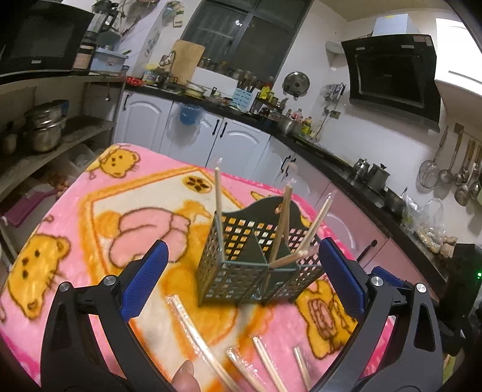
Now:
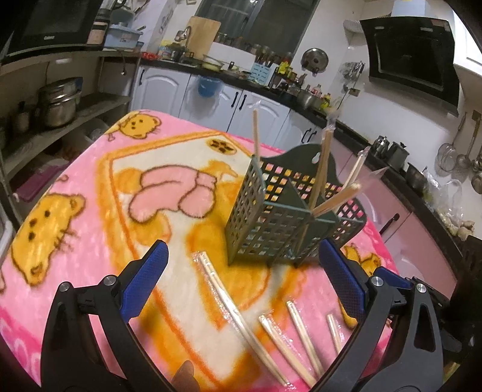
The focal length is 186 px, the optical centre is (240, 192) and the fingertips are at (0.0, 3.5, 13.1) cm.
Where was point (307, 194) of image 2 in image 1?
[271, 240]
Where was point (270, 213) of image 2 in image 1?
[229, 268]
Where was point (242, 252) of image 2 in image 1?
[210, 296]
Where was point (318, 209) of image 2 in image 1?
[276, 262]
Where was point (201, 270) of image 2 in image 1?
[174, 312]
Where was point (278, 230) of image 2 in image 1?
[240, 279]
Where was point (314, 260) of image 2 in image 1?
[282, 298]
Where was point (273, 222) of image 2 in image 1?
[234, 274]
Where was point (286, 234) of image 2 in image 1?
[248, 282]
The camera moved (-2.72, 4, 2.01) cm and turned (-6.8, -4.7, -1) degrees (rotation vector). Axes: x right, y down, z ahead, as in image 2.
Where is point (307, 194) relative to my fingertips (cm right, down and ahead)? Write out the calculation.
Same point in image 1: (271, 240)
Lens distortion: too large to triangulate
Depth ≈ 26.5 cm
Right of the camera ≈ 9.9 cm
Down from the camera ≈ 0.3 cm
From the fingertips = (right, down, depth) - fingertips = (9.9, 0.3, 26.5) - (0.0, 3.5, 13.1) = (9.9, -3.2, 13.4) cm
Between the fingers? no
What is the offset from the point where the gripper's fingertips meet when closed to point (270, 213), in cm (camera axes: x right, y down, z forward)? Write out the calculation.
Same point in image 1: (229, 268)
Lens distortion: too large to triangulate
Depth ≈ 18.4 cm
Right of the camera = (x - centre x) · depth / focal length = (270 - 240) · 18.4 / 186 = 3.0 cm
Down from the camera = (y - centre y) · depth / focal length = (213 - 192) · 18.4 / 186 = 2.1 cm
From the fingertips = (right, down, depth) - fingertips = (3.0, 2.1, 18.4) - (0.0, 3.5, 13.1) = (3.0, -1.4, 5.3) cm
Between the fingers? no
